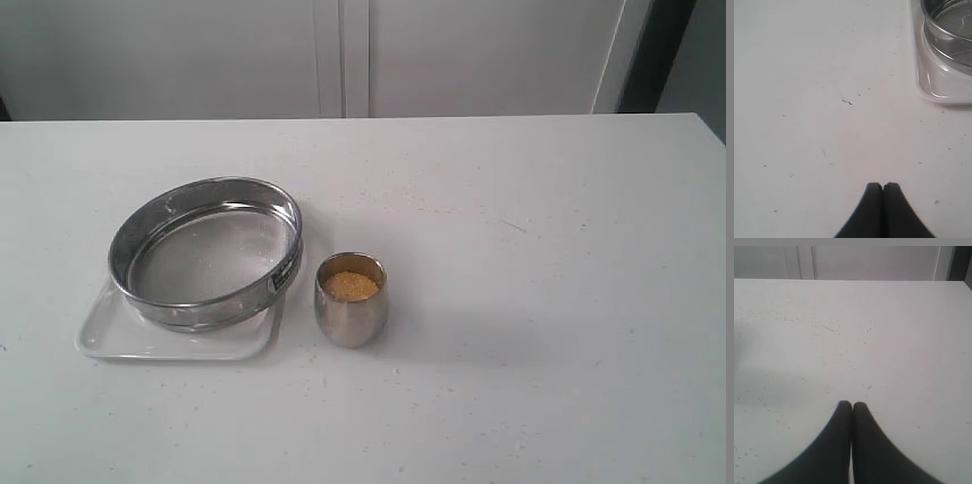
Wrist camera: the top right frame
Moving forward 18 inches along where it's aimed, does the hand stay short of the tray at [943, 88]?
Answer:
nope
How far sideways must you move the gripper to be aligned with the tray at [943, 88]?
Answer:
right 70 millimetres
